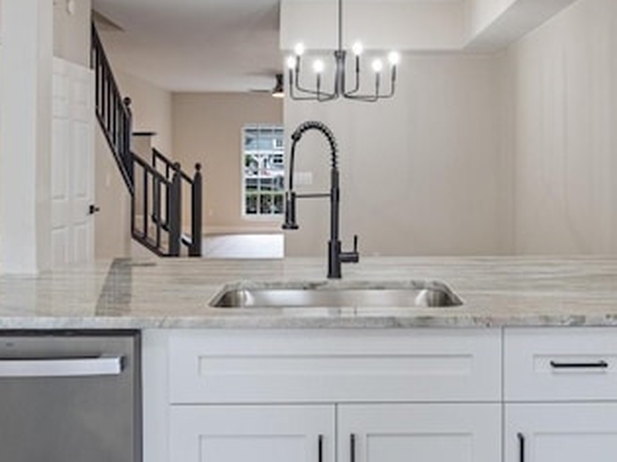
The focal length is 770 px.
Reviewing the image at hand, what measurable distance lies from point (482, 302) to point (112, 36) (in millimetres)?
6950

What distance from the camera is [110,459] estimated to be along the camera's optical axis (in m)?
1.96

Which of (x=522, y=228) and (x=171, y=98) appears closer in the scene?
(x=522, y=228)

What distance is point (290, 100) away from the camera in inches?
266

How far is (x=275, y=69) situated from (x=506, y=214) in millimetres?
4949

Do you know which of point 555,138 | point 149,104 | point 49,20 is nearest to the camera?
point 49,20

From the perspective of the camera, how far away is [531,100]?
19.1ft

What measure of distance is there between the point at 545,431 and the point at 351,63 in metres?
5.42

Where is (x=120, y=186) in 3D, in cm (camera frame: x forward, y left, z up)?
(714, 172, 42)

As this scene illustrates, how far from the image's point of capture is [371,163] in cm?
721

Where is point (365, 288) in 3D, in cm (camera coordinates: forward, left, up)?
(255, -19, -19)

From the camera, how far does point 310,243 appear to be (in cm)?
739

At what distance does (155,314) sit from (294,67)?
12.8ft

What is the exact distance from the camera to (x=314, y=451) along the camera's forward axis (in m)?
1.98

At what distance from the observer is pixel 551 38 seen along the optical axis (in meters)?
5.18

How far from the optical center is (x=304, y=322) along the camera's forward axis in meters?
1.94

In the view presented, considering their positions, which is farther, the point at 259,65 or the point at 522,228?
the point at 259,65

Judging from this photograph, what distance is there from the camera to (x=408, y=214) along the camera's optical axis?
7.26 m

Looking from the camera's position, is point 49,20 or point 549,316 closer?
point 549,316

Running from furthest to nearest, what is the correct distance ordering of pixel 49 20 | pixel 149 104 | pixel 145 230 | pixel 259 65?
pixel 149 104 > pixel 259 65 > pixel 145 230 > pixel 49 20

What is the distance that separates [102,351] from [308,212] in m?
5.43

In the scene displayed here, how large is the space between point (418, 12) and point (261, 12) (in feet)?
4.68

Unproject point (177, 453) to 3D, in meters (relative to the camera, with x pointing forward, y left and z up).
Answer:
(2.01, 0.33, -0.56)
